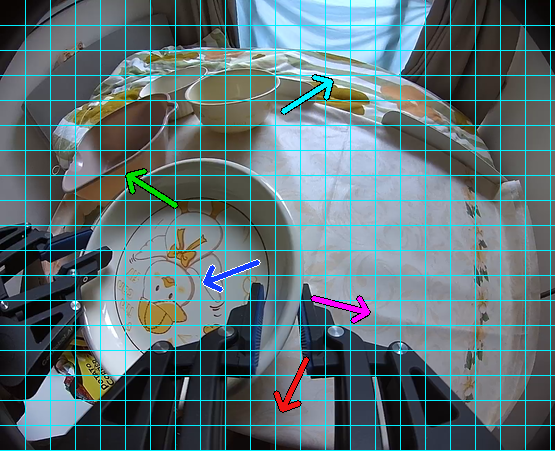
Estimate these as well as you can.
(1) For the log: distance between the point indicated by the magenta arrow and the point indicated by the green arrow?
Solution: 23.9 cm
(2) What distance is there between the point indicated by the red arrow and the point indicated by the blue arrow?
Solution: 11.2 cm
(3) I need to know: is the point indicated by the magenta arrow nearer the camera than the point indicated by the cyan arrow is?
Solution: yes
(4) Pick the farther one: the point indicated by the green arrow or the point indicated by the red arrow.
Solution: the point indicated by the green arrow
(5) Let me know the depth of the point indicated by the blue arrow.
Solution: 14.5 cm
